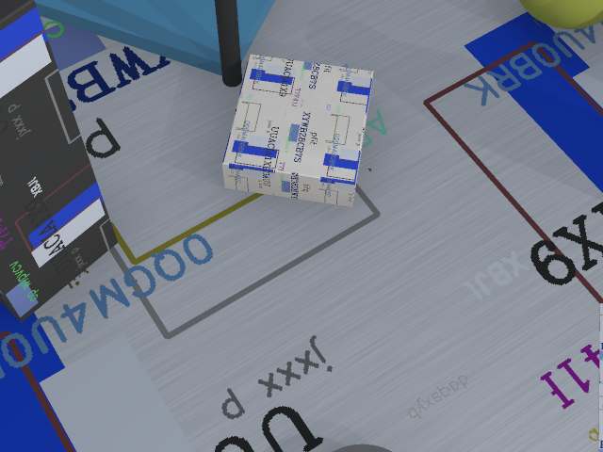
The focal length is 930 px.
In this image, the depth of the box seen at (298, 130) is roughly 21.4 inches.
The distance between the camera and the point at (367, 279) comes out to 20.8 inches.
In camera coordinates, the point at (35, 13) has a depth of 14.4 inches.
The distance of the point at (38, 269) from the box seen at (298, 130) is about 6.6 inches.
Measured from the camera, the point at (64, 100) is 16.3 inches away.
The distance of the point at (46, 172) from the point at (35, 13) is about 3.8 inches.
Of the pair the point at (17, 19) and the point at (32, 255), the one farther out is the point at (32, 255).
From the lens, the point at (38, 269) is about 19.3 inches away.
